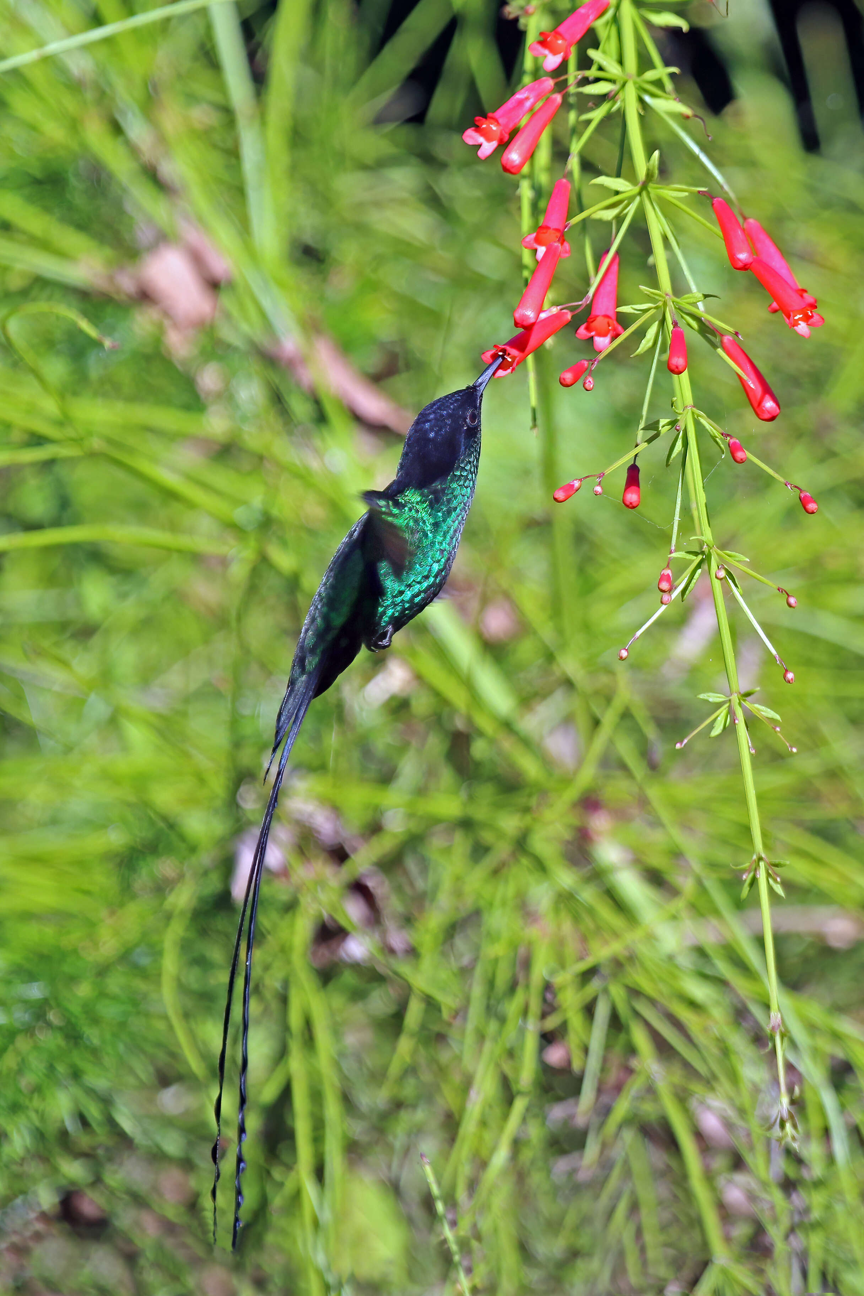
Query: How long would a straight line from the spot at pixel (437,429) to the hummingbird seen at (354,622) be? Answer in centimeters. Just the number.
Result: 5
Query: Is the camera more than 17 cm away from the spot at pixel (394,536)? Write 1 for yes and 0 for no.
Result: 1
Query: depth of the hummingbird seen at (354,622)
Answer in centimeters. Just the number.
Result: 32
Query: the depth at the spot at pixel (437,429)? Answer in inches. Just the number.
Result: 13
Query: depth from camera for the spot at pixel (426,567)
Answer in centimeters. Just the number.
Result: 33
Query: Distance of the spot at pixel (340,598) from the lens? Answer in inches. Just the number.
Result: 13
